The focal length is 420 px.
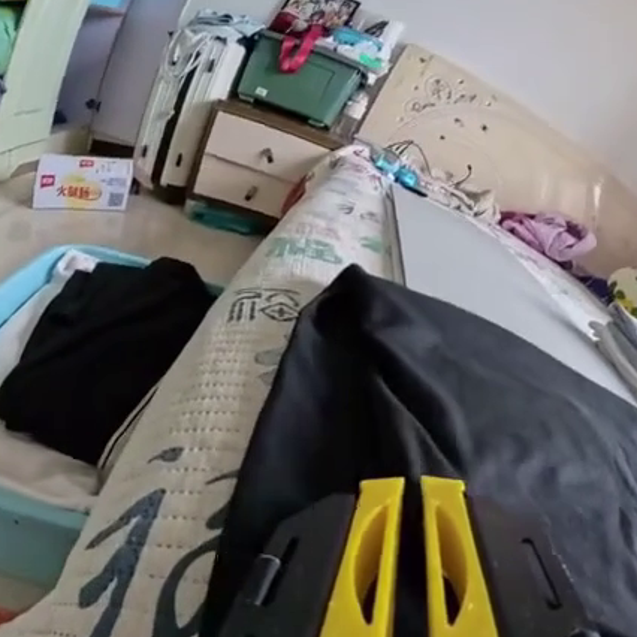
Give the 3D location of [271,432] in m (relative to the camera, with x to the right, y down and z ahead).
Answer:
(-0.025, 0.057, 0.213)

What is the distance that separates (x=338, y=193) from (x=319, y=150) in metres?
0.884

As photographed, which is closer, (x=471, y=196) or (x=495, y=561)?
(x=495, y=561)

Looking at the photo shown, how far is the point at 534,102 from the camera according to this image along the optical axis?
7.009ft

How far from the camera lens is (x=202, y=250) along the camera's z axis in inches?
68.95

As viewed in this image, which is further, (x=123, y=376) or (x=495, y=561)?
(x=123, y=376)

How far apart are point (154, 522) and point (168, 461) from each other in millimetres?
41

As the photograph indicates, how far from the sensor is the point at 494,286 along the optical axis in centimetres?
79.2

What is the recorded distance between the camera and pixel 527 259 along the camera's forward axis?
161.5 cm

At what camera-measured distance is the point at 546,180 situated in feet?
7.432

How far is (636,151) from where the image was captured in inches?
83.87

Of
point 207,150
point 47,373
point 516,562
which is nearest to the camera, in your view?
point 516,562

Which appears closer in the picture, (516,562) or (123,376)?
(516,562)

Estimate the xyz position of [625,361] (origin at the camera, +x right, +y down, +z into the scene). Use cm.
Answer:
(63.0, 4.5, 72.8)

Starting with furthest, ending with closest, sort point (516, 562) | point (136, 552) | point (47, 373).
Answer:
1. point (47, 373)
2. point (136, 552)
3. point (516, 562)

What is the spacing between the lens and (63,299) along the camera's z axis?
65.7 centimetres

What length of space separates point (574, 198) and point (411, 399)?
2.611 meters

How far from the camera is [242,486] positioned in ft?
0.588

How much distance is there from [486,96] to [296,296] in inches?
91.08

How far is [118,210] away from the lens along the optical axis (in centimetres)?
182.8

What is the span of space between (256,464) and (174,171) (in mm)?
2084

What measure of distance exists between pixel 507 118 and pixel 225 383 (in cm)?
248.9

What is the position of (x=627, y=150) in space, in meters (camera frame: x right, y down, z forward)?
(1.756, -1.211, 2.137)
